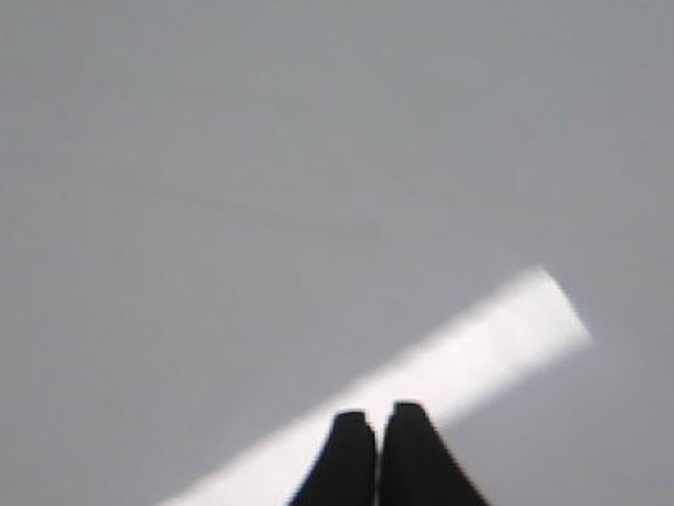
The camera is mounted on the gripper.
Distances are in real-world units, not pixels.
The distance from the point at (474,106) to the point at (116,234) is 5 in.
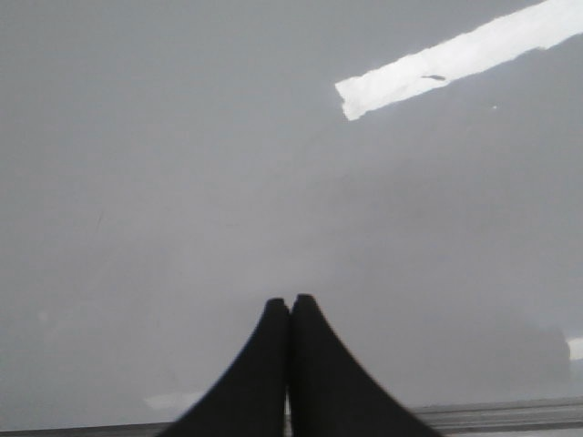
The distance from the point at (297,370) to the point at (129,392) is 10 in.
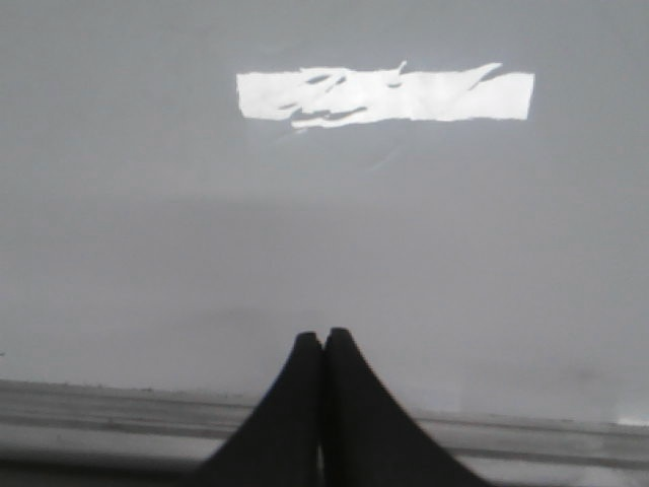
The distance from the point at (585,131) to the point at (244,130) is 5 in.
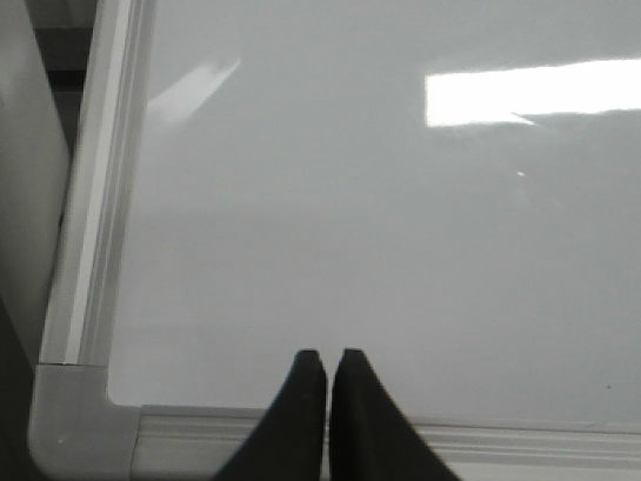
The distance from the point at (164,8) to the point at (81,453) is 6 in.
